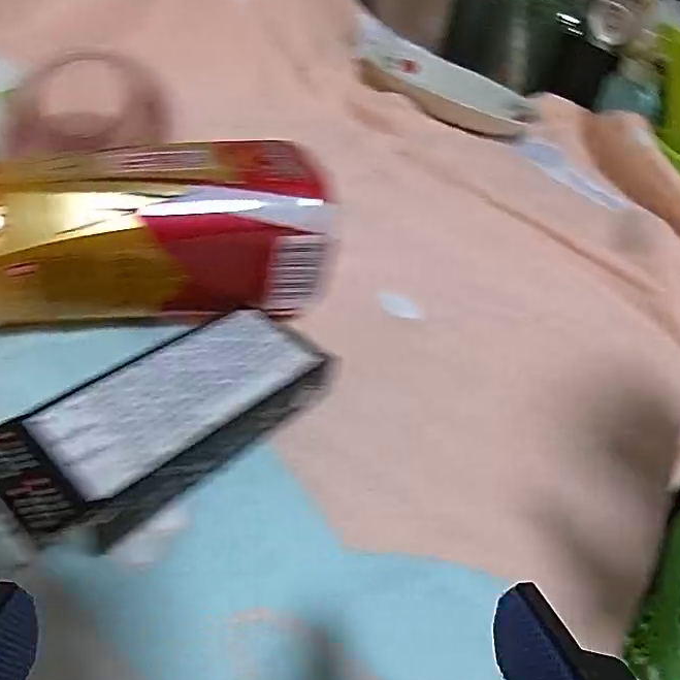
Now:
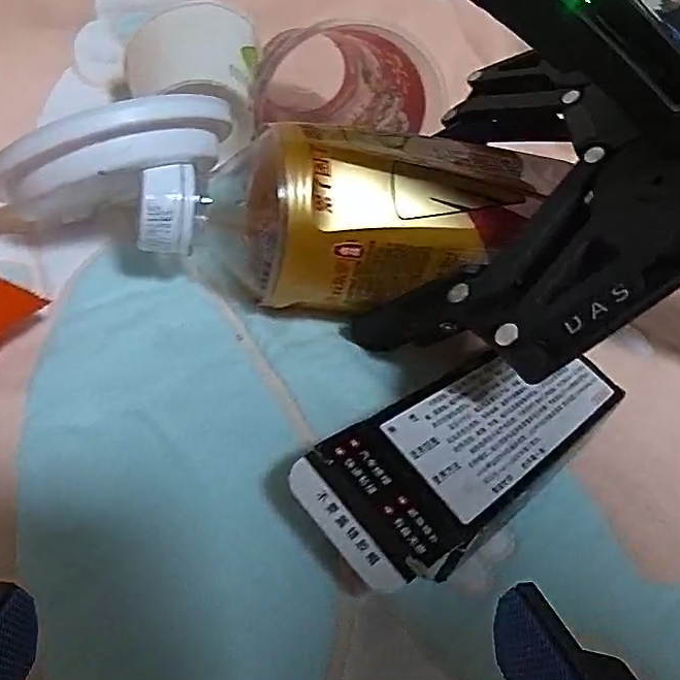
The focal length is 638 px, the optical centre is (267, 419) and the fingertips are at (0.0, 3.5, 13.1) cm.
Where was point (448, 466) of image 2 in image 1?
[100, 447]
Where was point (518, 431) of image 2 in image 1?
[186, 409]
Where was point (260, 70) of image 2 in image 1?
[21, 109]
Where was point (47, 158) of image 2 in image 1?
out of view
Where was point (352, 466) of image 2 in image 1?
[1, 454]
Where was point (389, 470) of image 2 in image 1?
[37, 454]
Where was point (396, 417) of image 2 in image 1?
[56, 408]
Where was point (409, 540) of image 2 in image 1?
[40, 515]
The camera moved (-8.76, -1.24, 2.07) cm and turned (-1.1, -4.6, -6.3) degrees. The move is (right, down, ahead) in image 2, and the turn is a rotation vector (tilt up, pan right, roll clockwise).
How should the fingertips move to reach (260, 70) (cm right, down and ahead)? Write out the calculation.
Same point in image 1: (21, 109)
Lens distortion: too large to triangulate
Depth by eye ≈ 26.2 cm
Right of the camera ≈ -0.3 cm
Down from the camera ≈ -16.1 cm
From the fingertips = (right, down, depth) - fingertips = (-0.3, -16.1, 26.2) - (0.0, 3.5, 13.1) = (-0.3, -19.6, 13.1) cm
Between the fingers? no
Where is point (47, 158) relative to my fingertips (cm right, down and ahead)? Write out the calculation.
Same point in image 1: out of view, so can't triangulate
Depth by eye ≈ 18.0 cm
Right of the camera ≈ -6.9 cm
Down from the camera ≈ -8.2 cm
From the fingertips = (right, down, depth) - fingertips = (-6.9, -8.2, 18.0) - (0.0, 3.5, 13.1) = (-6.9, -11.7, 4.9) cm
Between the fingers? no
